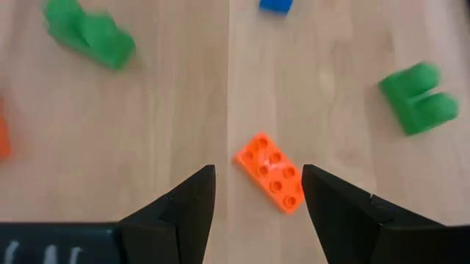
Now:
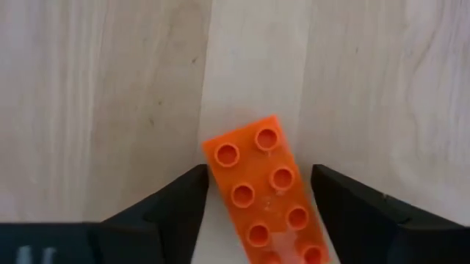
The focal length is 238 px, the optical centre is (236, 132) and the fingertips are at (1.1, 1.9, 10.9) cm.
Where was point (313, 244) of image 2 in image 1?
[292, 195]
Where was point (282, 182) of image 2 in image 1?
[275, 159]
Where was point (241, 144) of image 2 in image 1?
[253, 150]
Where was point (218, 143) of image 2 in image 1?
[242, 152]
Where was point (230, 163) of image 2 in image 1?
[251, 158]
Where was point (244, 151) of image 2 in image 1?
[255, 152]
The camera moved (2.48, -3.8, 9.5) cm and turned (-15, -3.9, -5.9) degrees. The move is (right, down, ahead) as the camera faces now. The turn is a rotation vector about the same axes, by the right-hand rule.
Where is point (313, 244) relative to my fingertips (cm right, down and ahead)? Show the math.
Match in image 1: (292, 195)
Lens distortion: small
Corrected for the turn = (292, 195) rotated by (15, 3.9, 5.9) degrees = (304, 138)
Disparity in y = 138 - 244 = -106 px
Pixels from centre = 138 - 132 = 6 px
Depth = (focal length * move down - pixels from centre * move ahead) / disparity = (238 * (-3.8) - 6 * 9.5) / (-106) = (-904.4 - 57) / (-106) = -961.4 / (-106) = 9.1 cm
Right of the camera = (x - centre x) * depth / focal length = (313 - 236) * 9.1 / 238 = 2.9 cm
Down from the camera = (y - centre y) * depth / focal length = (244 - 132) * 9.1 / 238 = 4.3 cm
Offset = (right, down, depth) - fingertips = (2.9, 4.3, 9.1) - (1.1, 1.9, 10.9) = (1.8, 2.4, -1.8) cm
Between the fingers? maybe
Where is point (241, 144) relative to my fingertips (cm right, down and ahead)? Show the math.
Match in image 1: (253, 150)
Lens distortion: small
Corrected for the turn = (253, 150) rotated by (15, 3.9, 5.9) degrees = (271, 90)
Disparity in y = 90 - 144 = -54 px
Pixels from centre = 90 - 132 = -42 px
Depth = (focal length * move down - pixels from centre * move ahead) / disparity = (238 * (-3.8) - (-42) * 9.5) / (-54) = (-904.4 - (-399)) / (-54) = -505.4 / (-54) = 9.4 cm
Right of the camera = (x - centre x) * depth / focal length = (241 - 236) * 9.4 / 238 = 0.2 cm
Down from the camera = (y - centre y) * depth / focal length = (144 - 132) * 9.4 / 238 = 0.5 cm
Offset = (right, down, depth) - fingertips = (0.2, 0.5, 9.4) - (1.1, 1.9, 10.9) = (-0.9, -1.4, -1.5) cm
Between the fingers? no
